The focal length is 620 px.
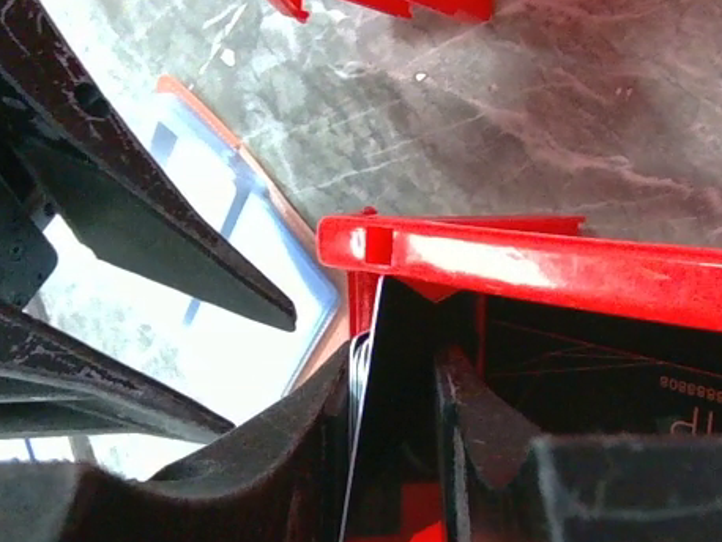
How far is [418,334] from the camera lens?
133 mm

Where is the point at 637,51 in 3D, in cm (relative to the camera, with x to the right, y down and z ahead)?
(7.0, -5.6, 15.1)

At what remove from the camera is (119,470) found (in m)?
0.383

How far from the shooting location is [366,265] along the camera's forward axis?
0.114 metres

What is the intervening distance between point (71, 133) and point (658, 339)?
0.493 ft

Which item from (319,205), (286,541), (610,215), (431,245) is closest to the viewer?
(286,541)

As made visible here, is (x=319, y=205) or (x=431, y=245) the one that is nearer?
(x=431, y=245)

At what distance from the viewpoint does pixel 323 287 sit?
0.225 m

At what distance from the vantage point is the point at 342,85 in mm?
224

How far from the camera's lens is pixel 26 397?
16.0cm

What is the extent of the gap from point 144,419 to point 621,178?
0.459 ft

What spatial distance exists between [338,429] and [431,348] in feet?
0.133

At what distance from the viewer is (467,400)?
0.329 feet

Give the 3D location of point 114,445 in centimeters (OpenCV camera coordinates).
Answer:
(-14.6, 10.4, 38.2)

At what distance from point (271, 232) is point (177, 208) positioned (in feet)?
0.237

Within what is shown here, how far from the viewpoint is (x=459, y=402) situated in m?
0.099

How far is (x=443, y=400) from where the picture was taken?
10.3cm

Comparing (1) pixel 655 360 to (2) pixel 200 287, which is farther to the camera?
(2) pixel 200 287

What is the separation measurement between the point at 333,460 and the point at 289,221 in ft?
0.505

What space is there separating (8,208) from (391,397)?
0.125m

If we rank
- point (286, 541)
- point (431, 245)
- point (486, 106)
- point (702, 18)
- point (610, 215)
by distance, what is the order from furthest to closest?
point (486, 106) > point (610, 215) > point (702, 18) > point (431, 245) > point (286, 541)

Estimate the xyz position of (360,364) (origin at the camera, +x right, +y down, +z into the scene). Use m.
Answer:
(0.000, 0.019, 0.126)

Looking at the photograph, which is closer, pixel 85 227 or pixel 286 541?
pixel 286 541
